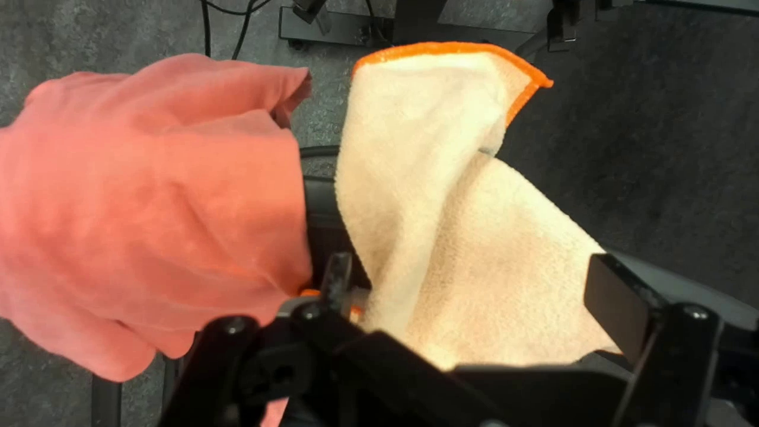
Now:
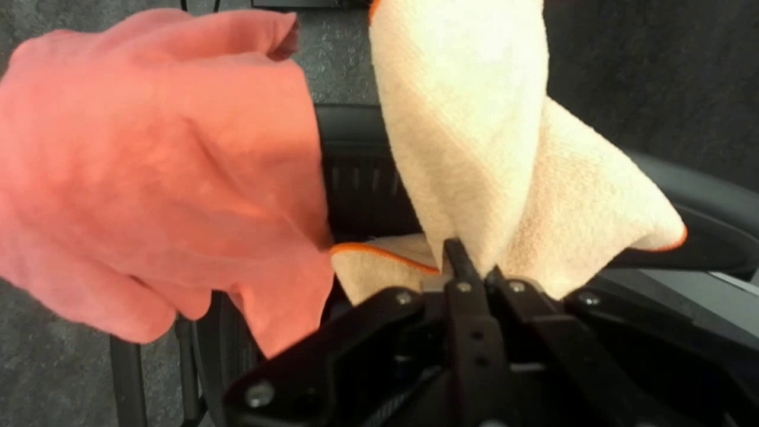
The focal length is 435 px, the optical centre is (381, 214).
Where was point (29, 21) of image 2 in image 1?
[67, 32]
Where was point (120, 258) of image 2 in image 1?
[100, 304]
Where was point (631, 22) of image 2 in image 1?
[648, 85]
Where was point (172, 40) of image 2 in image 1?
[177, 101]
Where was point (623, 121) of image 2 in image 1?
[634, 181]
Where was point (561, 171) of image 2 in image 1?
[544, 267]
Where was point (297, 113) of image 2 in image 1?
[287, 186]
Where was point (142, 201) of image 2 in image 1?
[126, 256]
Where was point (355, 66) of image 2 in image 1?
hidden
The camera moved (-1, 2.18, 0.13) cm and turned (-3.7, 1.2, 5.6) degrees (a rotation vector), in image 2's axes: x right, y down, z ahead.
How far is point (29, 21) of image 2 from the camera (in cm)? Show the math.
In image 1: (67, 32)
Lens distortion: small
With the camera's turn undone = (67, 32) rotated by (3.7, -1.2, -5.6) degrees = (25, 29)
Parallax in y = 29 - 21 = 8 px, too small to triangulate
Estimated depth ≈ 107.1 cm
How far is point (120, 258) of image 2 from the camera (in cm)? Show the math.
In image 1: (100, 304)
Lens distortion: small
With the camera's turn undone = (100, 304) rotated by (3.7, -1.2, -5.6) degrees = (100, 303)
Parallax in y = 303 - 258 = 45 px
Pixels from centre = 303 - 214 = 89 px
Depth = (focal length · move down - pixels from centre · move ahead) / parallax = (435 · 2.18 - 89 · 0.13) / 45 = (948.3 - 11.57) / 45 = 936.73 / 45 = 20.8 cm
